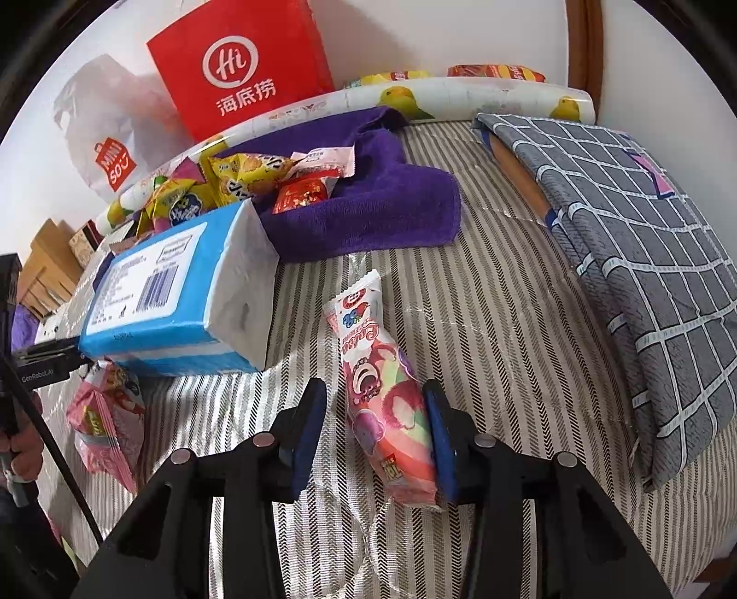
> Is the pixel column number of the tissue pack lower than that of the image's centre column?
Yes.
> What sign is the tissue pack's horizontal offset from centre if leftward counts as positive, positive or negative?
Positive.
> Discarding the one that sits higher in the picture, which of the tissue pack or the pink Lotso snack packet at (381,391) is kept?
The pink Lotso snack packet.
